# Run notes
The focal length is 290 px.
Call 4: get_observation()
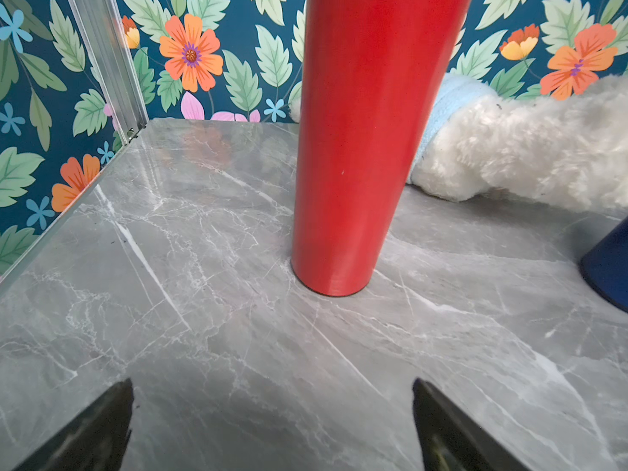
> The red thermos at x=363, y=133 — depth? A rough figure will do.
Roughly 0.13 meters.
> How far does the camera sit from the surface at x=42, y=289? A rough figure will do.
It's about 0.19 meters away.
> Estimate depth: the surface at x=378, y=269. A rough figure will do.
Somewhere near 0.24 meters.
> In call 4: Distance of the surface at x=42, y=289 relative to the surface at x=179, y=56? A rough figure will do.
About 0.33 meters, straight-line.
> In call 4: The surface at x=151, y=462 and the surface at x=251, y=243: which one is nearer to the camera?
The nearer one is the surface at x=151, y=462.
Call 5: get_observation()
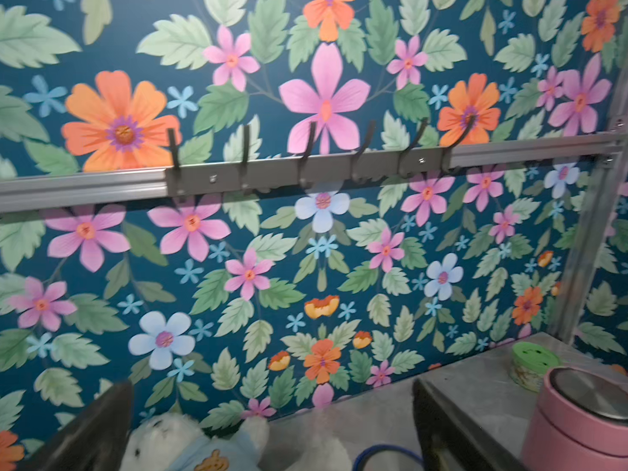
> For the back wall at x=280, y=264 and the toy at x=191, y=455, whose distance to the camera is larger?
The back wall, it's more distant.
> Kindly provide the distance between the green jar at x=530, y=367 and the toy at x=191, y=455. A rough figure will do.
Straight line: 0.58 meters.
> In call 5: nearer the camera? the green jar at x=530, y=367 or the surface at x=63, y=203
That's the surface at x=63, y=203.
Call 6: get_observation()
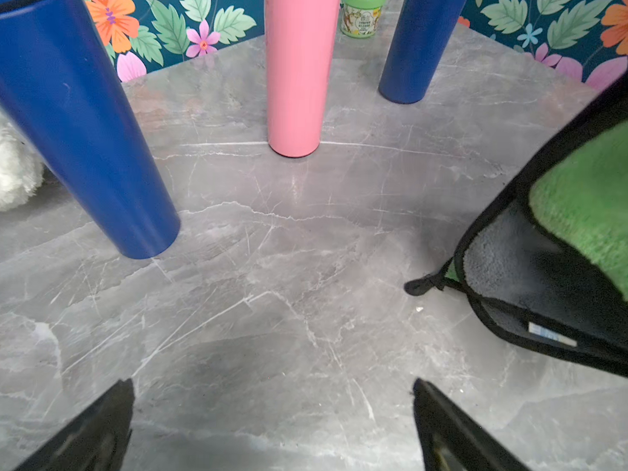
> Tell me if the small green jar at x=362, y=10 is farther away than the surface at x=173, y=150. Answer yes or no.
yes
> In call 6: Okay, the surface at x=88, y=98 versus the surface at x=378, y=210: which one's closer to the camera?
The surface at x=88, y=98 is nearer the lens.
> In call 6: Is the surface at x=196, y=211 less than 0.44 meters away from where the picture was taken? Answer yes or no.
yes
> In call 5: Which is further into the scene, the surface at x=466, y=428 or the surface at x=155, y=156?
The more distant is the surface at x=155, y=156.
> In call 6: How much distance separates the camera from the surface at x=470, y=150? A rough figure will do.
Maybe 0.38 meters.
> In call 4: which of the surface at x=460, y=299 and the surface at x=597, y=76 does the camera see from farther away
Looks like the surface at x=597, y=76.
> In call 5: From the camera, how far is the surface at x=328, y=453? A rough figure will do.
Maybe 0.33 meters.
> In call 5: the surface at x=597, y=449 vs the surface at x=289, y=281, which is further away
The surface at x=289, y=281 is farther.
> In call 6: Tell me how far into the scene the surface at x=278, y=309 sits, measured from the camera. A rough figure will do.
That's 0.24 meters.
